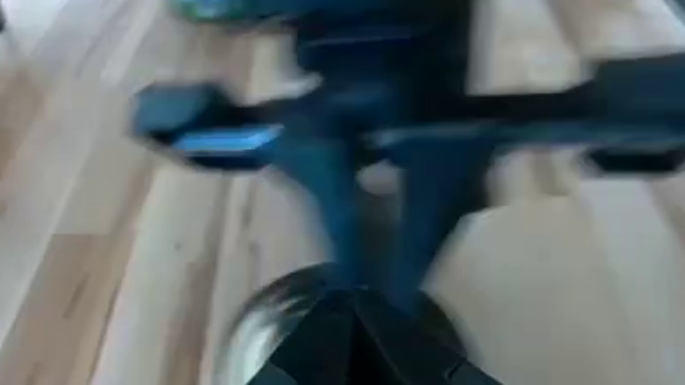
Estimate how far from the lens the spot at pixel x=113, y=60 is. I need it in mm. About 396 mm
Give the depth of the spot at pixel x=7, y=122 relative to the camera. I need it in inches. About 13.5 in
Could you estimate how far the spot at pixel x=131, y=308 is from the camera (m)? About 0.247 m
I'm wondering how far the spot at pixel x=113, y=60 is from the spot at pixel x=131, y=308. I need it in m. About 0.218 m
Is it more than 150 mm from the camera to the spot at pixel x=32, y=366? Yes
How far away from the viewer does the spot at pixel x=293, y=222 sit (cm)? About 28.7 cm
